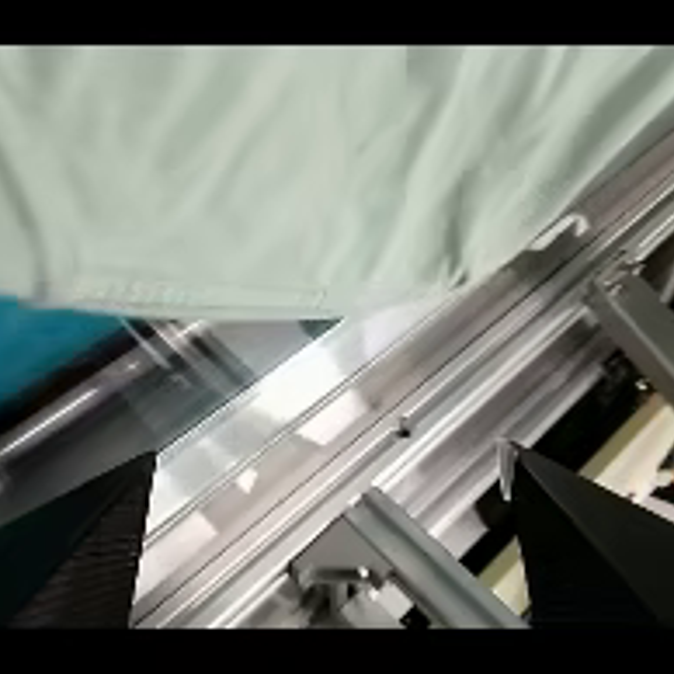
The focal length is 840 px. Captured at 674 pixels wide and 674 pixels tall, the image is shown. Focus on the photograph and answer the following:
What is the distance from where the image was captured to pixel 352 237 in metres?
0.280

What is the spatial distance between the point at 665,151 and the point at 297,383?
0.281 meters

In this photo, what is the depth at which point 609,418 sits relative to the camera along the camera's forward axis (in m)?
0.643

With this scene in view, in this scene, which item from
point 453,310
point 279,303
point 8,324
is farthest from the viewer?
point 453,310

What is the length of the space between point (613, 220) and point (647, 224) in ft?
0.085

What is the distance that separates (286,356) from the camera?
0.279 m

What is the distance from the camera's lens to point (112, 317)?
0.707 ft

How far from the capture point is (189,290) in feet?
0.757

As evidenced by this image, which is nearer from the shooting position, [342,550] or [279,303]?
[279,303]

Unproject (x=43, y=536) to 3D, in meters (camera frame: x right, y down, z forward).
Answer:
(-0.033, 0.022, 0.092)

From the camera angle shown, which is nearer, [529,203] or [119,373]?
[119,373]

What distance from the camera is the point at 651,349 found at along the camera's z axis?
1.311 ft

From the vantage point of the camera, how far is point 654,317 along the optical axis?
0.418 meters

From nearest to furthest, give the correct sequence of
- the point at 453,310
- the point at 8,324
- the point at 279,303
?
the point at 8,324 < the point at 279,303 < the point at 453,310

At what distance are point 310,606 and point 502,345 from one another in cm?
15.7

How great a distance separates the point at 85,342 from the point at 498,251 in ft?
0.629

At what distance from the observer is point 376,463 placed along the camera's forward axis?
380 millimetres

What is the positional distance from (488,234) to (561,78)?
0.064m

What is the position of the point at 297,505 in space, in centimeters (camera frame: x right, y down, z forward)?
(-1.7, 7.1, 35.2)

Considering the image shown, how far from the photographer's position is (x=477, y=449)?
49.1 centimetres

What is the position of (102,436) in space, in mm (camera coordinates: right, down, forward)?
(-67, 28, 237)

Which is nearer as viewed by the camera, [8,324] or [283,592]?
[8,324]

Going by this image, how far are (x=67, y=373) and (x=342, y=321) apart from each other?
106 millimetres
